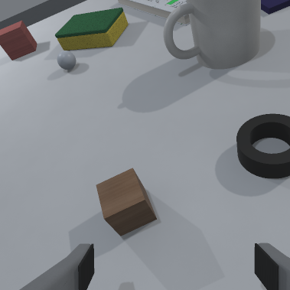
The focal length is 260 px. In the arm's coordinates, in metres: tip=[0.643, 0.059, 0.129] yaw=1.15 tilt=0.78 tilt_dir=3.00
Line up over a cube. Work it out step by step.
Cube: pixel (125, 203)
Where the gripper would land if it went straight down: (185, 275)
Offset right in the picture ≈ -0.034 m
Offset up in the picture ≈ 0.043 m
Picture right, in the arm's axes = (cos(yaw), sin(yaw)) = (cos(1.15), sin(1.15)) = (0.408, 0.913)
Picture up, in the arm's axes = (-sin(yaw), cos(yaw)) = (-0.913, 0.408)
Move = offset right × picture right + offset up × picture up = -0.034 × (0.408, 0.913) + 0.043 × (-0.913, 0.408) = (-0.053, -0.013) m
New position = tip + move = (0.643, 0.059) + (-0.053, -0.013) = (0.590, 0.046) m
Distance to move = √((-0.053)² + (-0.013)²) = 0.055 m
Lined up before the move (within 0.02 m)? 0.055 ≥ 0.02, so no
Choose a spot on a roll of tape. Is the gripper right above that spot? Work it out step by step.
Roll of tape: pixel (275, 130)
Where the gripper would land if it went straight down: (185, 275)
Offset right in the picture ≈ 0.085 m
Offset up in the picture ≈ 0.102 m
Picture right, in the arm's axes = (cos(yaw), sin(yaw)) = (cos(1.15), sin(1.15)) = (0.408, 0.913)
Picture up, in the arm's axes = (-sin(yaw), cos(yaw)) = (-0.913, 0.408)
Move = offset right × picture right + offset up × picture up = 0.085 × (0.408, 0.913) + 0.102 × (-0.913, 0.408) = (-0.058, 0.119) m
New position = tip + move = (0.643, 0.059) + (-0.058, 0.119) = (0.585, 0.178) m
Distance to move = √((-0.058)² + 0.119²) = 0.132 m
Lined up (within 0.02 m)? 0.132 ≥ 0.02, so no
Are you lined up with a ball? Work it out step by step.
Ball: pixel (66, 59)
Where the gripper would land if it went straight down: (185, 275)
Offset right in the picture ≈ -0.149 m
Offset up in the picture ≈ 0.306 m
Picture right, in the arm's axes = (cos(yaw), sin(yaw)) = (cos(1.15), sin(1.15)) = (0.408, 0.913)
Picture up, in the arm's axes = (-sin(yaw), cos(yaw)) = (-0.913, 0.408)
Move = offset right × picture right + offset up × picture up = -0.149 × (0.408, 0.913) + 0.306 × (-0.913, 0.408) = (-0.340, -0.011) m
New position = tip + move = (0.643, 0.059) + (-0.340, -0.011) = (0.303, 0.048) m
Distance to move = √((-0.340)² + (-0.011)²) = 0.340 m
Lined up (within 0.02 m)? 0.340 ≥ 0.02, so no
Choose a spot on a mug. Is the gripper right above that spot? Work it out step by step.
Mug: pixel (220, 17)
Where the gripper would land if it went straight down: (185, 275)
Offset right in the picture ≈ 0.064 m
Offset up in the picture ≈ 0.217 m
Picture right, in the arm's axes = (cos(yaw), sin(yaw)) = (cos(1.15), sin(1.15)) = (0.408, 0.913)
Picture up, in the arm's axes = (-sin(yaw), cos(yaw)) = (-0.913, 0.408)
Move = offset right × picture right + offset up × picture up = 0.064 × (0.408, 0.913) + 0.217 × (-0.913, 0.408) = (-0.172, 0.147) m
New position = tip + move = (0.643, 0.059) + (-0.172, 0.147) = (0.471, 0.206) m
Distance to move = √((-0.172)² + 0.147²) = 0.226 m
Lined up (within 0.02 m)? 0.226 ≥ 0.02, so no
